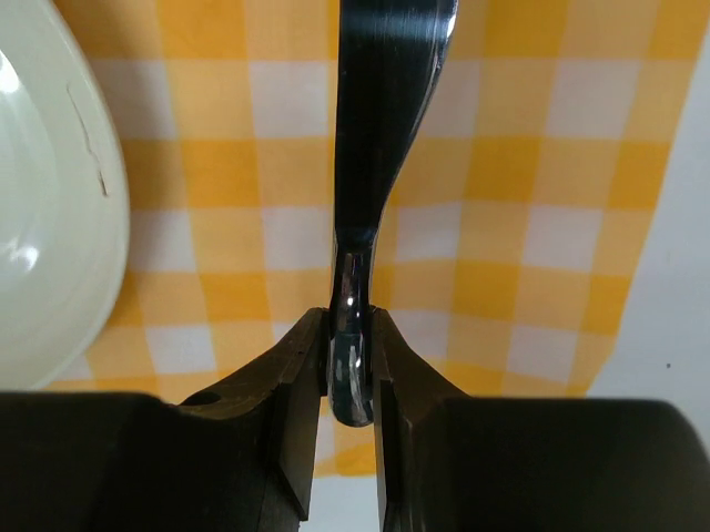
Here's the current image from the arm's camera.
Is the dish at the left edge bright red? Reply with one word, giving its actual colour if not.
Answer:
White
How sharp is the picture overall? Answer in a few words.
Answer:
Slightly soft, but clear enough
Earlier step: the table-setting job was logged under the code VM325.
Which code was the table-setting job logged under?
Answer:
The table-setting job was logged under the code VM325.
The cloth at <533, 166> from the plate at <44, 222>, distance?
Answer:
17.5 centimetres
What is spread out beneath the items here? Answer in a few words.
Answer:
A yellow and white checked cloth
